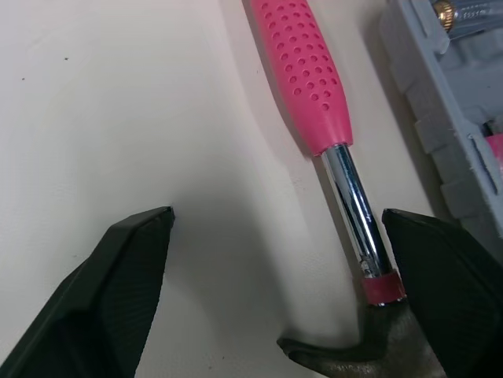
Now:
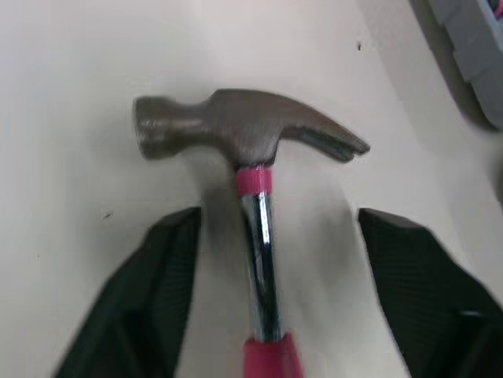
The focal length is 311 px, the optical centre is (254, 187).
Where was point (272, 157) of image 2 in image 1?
moved
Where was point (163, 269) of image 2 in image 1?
on the gripper
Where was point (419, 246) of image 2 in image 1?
on the gripper
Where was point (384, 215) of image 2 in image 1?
on the gripper
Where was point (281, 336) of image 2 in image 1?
moved
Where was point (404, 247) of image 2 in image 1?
on the gripper
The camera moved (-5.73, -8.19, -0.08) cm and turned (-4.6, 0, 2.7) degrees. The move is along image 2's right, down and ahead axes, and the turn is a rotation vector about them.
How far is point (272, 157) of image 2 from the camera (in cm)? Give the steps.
In image 1: it moved, so can't triangulate
Estimated depth ≈ 9.4 cm
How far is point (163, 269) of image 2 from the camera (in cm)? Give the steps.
In image 1: it moves with the camera, so can't triangulate
Estimated depth ≈ 6.8 cm
